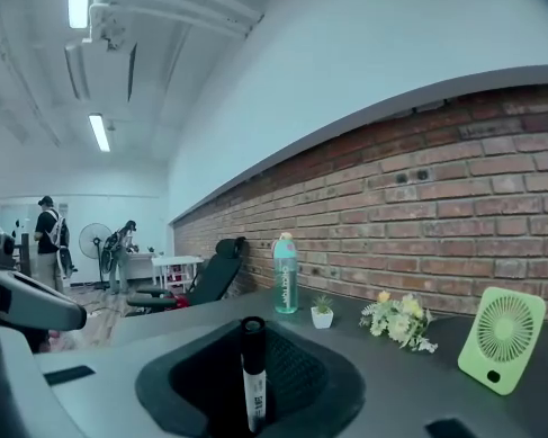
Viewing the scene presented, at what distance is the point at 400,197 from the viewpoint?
0.545 meters

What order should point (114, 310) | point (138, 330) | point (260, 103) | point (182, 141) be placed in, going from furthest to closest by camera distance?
point (182, 141) → point (114, 310) → point (260, 103) → point (138, 330)

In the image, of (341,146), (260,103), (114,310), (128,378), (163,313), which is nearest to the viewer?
(128,378)

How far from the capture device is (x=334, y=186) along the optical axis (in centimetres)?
75.3

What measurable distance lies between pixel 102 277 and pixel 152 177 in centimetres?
284.1

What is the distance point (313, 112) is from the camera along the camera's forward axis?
675 mm

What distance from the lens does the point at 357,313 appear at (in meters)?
0.492

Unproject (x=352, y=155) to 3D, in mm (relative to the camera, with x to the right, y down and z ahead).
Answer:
(334, -271, 688)

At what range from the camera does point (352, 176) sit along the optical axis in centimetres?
69.0

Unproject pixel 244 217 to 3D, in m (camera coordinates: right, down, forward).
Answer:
(-0.228, -0.011, 1.316)

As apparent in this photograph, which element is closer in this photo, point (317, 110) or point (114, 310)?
point (317, 110)

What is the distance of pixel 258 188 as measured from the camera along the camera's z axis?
119.3 cm

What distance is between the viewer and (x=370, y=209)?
62.7 cm

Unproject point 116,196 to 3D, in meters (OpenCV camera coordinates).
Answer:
(-3.878, -0.683, 3.253)

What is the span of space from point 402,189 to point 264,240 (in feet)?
2.661

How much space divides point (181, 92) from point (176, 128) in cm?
100.3

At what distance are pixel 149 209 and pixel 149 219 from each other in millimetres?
237

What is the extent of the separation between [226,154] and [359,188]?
1020 mm

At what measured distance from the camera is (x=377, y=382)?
7.87 inches

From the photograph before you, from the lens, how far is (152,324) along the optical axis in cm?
39.5

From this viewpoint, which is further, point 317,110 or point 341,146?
point 341,146

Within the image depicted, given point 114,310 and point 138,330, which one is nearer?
point 138,330

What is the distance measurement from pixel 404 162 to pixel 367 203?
0.204m
